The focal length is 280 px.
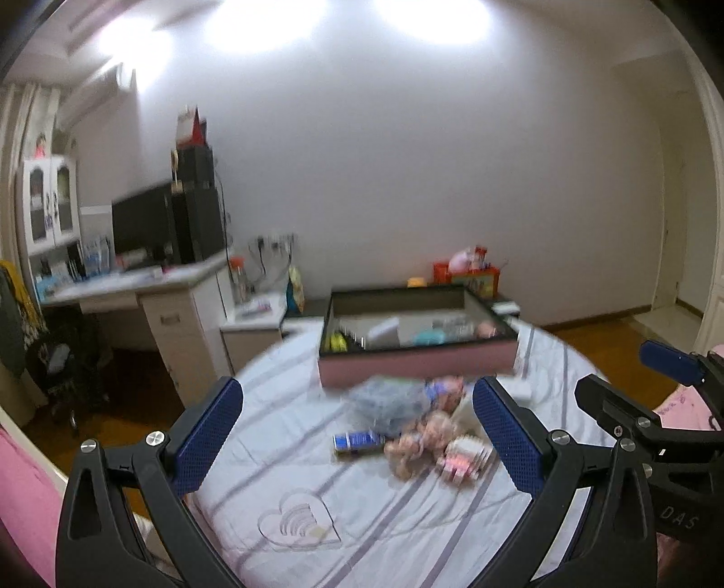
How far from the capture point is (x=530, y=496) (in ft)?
0.534

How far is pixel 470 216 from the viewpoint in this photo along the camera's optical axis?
143.2 centimetres

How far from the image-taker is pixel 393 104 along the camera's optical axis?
1.208 metres

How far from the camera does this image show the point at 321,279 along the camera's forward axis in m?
1.521

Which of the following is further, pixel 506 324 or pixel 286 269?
pixel 286 269

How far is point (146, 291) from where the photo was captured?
3.070ft

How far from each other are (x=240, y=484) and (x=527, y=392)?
0.326 m

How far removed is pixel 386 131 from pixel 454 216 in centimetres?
59.2

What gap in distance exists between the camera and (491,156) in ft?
4.299

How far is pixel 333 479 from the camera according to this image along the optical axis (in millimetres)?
219

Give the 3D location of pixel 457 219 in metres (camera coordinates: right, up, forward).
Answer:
(0.565, 0.436, 1.434)

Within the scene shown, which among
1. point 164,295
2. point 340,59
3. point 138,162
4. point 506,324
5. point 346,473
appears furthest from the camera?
point 138,162

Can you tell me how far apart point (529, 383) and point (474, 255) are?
1.289m

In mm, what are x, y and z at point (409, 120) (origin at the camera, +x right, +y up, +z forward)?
(287, 937, 1242)

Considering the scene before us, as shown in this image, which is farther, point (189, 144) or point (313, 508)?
point (189, 144)

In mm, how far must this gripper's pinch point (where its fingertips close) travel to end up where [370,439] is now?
160

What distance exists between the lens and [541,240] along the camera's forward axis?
1.487 m

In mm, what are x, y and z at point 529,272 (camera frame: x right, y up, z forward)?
(1132, 165, 1556)

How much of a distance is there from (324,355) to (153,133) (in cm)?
182.3

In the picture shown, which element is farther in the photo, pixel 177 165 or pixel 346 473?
pixel 177 165

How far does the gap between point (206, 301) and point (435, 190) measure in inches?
49.62

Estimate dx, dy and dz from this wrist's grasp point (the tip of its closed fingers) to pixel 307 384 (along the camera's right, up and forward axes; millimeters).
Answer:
(-64, -83, 232)

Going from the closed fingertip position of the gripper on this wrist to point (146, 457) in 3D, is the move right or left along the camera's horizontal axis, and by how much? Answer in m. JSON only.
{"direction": "left", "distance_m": 0.057}

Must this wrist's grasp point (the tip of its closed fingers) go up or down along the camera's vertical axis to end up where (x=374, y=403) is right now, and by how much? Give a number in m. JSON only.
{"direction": "down", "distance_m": 0.068}

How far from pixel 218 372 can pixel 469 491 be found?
1.188 meters

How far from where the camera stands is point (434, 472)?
0.707 feet

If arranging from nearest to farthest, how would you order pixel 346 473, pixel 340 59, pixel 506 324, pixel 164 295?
pixel 346 473, pixel 506 324, pixel 164 295, pixel 340 59
